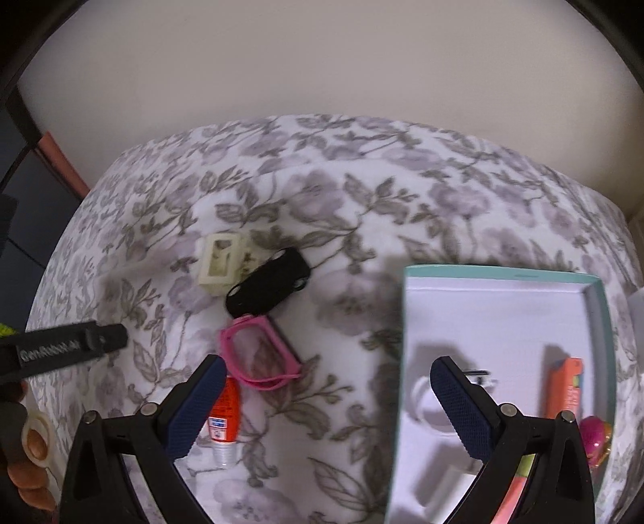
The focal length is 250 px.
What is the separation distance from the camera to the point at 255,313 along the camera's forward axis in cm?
18.4

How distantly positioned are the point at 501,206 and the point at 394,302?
0.550ft

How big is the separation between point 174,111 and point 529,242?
66.0 centimetres

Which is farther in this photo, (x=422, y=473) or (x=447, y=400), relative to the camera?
(x=422, y=473)

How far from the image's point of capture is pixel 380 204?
0.734ft

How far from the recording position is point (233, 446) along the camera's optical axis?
15.0 centimetres

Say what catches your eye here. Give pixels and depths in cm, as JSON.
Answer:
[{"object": "box", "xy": [499, 315], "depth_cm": 16.3}, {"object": "cloth", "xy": [362, 226], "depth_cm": 21.7}, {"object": "block", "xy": [219, 266], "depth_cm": 19.5}, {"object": "tube", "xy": [226, 411], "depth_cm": 14.8}, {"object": "toy car", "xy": [268, 288], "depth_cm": 18.2}]

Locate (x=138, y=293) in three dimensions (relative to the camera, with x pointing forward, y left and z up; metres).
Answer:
(0.224, 0.215, -0.011)

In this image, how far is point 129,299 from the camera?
0.223 metres

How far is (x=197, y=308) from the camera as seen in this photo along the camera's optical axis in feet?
0.676

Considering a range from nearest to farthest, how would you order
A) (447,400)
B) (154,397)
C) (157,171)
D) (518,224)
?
(447,400) → (154,397) → (518,224) → (157,171)

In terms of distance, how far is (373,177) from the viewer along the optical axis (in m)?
0.239

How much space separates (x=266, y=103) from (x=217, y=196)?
8.47 inches

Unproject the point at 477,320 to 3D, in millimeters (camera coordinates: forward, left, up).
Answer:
(165, -117, -28)

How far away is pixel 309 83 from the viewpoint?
0.286 meters

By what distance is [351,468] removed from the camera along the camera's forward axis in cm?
13.7

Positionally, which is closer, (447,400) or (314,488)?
(447,400)

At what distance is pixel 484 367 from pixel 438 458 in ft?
0.244
